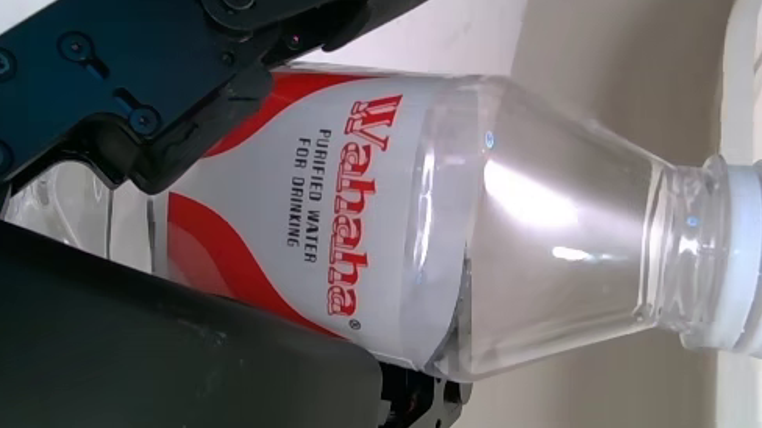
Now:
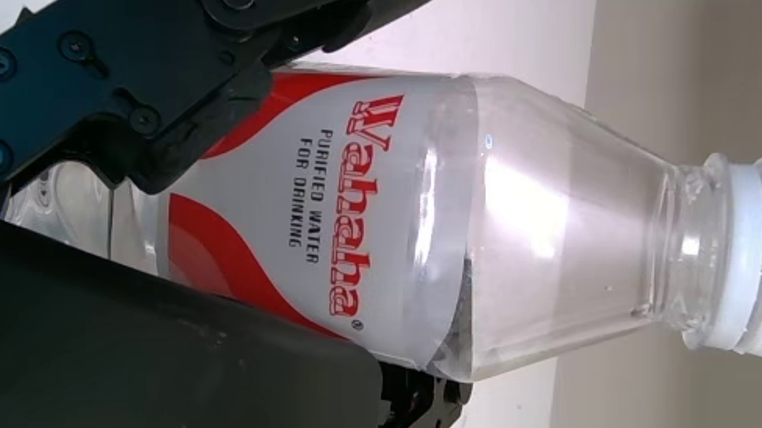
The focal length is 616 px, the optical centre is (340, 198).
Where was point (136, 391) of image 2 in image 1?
on the gripper
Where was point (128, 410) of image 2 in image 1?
on the gripper
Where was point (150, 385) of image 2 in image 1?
on the gripper
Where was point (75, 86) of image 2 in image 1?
on the gripper
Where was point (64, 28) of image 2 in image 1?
on the gripper
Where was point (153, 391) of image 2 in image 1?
on the gripper
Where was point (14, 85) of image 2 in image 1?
on the gripper
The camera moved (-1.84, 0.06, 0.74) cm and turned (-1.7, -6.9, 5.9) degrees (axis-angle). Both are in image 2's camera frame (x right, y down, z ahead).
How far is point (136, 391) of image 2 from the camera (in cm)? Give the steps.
In image 1: it moves with the camera, so can't triangulate
Estimated depth ≈ 6.1 cm
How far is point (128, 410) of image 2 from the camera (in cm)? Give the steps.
In image 1: it moves with the camera, so can't triangulate
Estimated depth ≈ 6.0 cm
